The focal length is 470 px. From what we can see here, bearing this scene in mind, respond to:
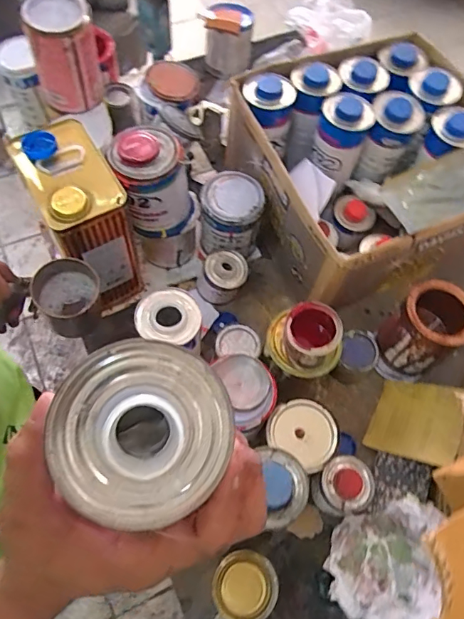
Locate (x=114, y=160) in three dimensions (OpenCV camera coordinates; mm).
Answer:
(-161, -205, 647)

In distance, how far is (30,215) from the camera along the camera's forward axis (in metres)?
1.84

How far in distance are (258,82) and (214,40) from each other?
355 millimetres

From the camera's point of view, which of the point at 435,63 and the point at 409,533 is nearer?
the point at 409,533

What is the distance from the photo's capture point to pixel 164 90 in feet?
2.86

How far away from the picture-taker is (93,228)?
62.5 centimetres

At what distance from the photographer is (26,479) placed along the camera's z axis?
209 millimetres

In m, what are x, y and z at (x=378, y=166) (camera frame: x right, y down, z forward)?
(0.266, -0.258, 0.853)

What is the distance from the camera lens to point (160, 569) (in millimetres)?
211

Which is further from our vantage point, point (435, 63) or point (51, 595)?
point (435, 63)

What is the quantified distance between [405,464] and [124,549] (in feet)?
1.97

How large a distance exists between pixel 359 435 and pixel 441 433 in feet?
0.40

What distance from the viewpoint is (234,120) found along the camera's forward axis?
2.789ft

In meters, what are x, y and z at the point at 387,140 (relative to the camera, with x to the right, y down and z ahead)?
(0.262, -0.285, 0.794)

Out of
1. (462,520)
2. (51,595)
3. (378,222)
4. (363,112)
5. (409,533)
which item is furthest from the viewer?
(378,222)

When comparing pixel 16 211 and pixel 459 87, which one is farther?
pixel 16 211

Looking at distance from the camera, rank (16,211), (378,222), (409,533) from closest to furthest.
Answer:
(409,533) → (378,222) → (16,211)

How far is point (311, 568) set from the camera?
0.66 meters

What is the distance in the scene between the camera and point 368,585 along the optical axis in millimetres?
590

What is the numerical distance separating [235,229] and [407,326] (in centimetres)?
31.2

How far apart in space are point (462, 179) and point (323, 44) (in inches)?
17.10

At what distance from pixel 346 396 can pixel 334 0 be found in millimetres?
833

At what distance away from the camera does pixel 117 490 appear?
0.18m
